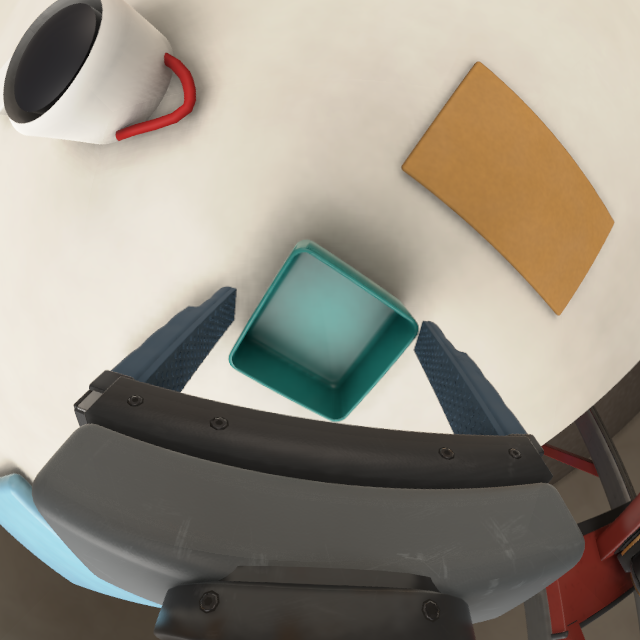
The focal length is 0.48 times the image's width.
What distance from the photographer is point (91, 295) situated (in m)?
0.249

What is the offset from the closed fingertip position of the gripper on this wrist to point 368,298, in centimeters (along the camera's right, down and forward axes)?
(3.4, -1.8, 4.0)

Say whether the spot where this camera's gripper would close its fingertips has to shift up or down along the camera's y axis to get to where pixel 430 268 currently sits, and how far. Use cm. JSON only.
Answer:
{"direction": "up", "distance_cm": 4.3}

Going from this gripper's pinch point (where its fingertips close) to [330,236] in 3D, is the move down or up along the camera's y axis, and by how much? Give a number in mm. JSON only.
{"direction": "up", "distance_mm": 65}

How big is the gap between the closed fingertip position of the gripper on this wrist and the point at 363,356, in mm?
73

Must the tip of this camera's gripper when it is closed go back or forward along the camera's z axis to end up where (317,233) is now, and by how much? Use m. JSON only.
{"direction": "forward", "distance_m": 0.024}

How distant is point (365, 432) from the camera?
7.6 cm

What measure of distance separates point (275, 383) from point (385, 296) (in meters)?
0.105

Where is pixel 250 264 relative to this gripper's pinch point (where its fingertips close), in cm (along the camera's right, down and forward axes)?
(-6.2, -4.5, 3.3)

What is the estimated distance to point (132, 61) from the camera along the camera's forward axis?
0.126 metres

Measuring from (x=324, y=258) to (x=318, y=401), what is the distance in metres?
0.119

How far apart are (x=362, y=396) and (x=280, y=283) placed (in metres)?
0.109

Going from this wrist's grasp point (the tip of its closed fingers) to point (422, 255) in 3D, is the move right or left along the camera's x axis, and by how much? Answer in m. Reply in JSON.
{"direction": "right", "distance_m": 0.078}

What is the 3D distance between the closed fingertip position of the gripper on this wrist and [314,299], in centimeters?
4.5

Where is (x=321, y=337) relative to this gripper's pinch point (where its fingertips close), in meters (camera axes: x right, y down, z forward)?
(-0.004, 0.015, 0.053)

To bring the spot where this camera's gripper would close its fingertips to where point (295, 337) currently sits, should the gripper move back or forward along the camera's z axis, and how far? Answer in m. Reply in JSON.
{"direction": "forward", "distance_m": 0.053}

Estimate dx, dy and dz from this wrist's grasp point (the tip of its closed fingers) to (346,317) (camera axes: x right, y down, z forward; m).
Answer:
(0.016, -0.002, 0.046)

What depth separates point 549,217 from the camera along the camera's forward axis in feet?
0.698

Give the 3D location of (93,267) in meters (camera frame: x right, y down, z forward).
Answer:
(-0.219, -0.051, 0.239)

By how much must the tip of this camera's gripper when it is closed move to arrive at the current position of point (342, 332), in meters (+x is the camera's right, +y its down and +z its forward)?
(0.013, 0.011, 0.051)
